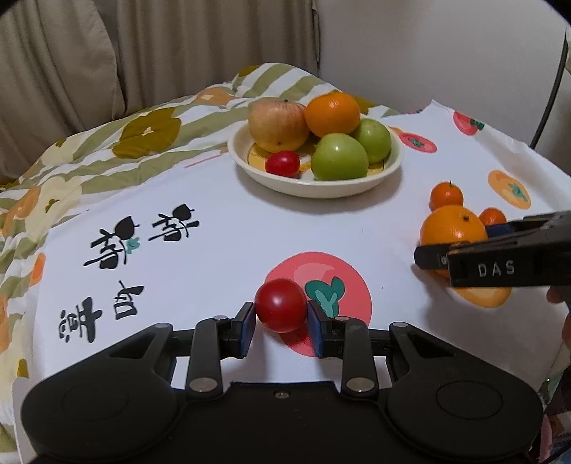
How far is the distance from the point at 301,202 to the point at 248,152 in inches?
4.17

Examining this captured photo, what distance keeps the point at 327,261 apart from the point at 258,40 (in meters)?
1.383

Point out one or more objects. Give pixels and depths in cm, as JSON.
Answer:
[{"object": "white printed cloth", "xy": [213, 257], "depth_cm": 22.1}, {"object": "floral quilt", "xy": [106, 142], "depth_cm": 79.9}, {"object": "small red tomato", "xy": [280, 309], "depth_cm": 14.3}, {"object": "apple", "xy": [278, 123], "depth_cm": 26.5}, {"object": "curtain", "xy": [142, 46], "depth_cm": 81.5}]

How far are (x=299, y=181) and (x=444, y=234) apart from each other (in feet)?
0.414

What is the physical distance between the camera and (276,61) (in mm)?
1196

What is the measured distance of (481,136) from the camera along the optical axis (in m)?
0.340

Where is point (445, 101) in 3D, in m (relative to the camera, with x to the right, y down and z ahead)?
(0.608, -0.545, 0.740)

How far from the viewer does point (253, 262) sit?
0.216 meters

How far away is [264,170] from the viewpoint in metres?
0.289

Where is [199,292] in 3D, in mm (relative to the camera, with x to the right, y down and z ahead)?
(-64, 35, 199)

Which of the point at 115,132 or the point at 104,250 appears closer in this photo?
the point at 104,250

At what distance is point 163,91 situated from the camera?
103.3cm

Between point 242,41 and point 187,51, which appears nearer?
point 187,51

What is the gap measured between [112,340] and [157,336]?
0.125 metres

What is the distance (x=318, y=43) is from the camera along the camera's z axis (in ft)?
3.697

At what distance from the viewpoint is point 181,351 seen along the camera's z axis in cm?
9.9

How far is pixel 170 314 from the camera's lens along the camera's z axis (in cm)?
18.7

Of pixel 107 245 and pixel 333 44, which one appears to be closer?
pixel 107 245
